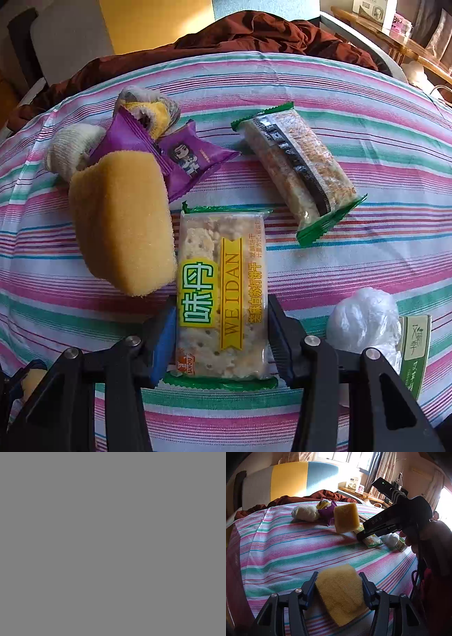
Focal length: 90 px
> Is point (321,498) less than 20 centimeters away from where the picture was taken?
Nope.
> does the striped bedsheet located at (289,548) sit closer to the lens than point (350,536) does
Yep.
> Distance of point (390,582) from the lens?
Around 14.2 centimeters.
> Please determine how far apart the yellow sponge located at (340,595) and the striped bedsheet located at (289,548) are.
It comes to 12.5 centimeters.
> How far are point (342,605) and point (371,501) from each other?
I get 125.8 centimeters.
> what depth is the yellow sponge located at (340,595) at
I'd say 9.0 centimeters.
